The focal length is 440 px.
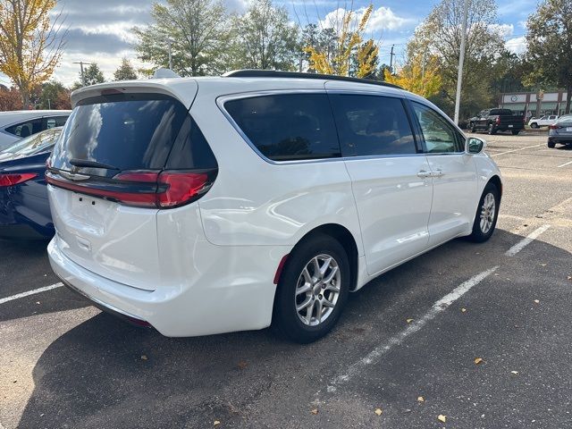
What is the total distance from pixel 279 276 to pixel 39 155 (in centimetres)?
364

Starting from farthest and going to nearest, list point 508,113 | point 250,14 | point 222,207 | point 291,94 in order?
point 250,14 > point 508,113 > point 291,94 > point 222,207

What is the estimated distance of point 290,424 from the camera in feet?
7.77

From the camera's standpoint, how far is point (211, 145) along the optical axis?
246 centimetres

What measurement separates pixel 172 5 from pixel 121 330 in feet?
111

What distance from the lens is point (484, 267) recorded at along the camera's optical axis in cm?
462

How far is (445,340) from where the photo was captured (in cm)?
317

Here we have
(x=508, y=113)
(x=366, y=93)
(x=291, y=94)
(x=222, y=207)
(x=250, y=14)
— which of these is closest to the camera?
(x=222, y=207)

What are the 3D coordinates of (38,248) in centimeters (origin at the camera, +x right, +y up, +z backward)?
(-311, -43, -548)

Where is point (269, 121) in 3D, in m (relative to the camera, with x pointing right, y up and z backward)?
(-0.11, 0.60, -2.82)

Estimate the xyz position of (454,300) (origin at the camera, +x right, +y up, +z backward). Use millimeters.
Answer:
(1485, -760, -3838)

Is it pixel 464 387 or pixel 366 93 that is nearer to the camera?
pixel 464 387

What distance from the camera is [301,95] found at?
3.10 m

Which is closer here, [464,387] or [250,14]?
[464,387]

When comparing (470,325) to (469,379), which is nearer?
(469,379)

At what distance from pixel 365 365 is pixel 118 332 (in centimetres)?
190

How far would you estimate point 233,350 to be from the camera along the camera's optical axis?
3109 millimetres

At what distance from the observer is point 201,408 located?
2510mm

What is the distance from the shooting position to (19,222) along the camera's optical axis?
4.76 metres

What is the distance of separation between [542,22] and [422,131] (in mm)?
40400

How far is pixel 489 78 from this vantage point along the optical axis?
36.6m

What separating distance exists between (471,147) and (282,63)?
3634cm

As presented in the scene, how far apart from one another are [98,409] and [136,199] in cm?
124
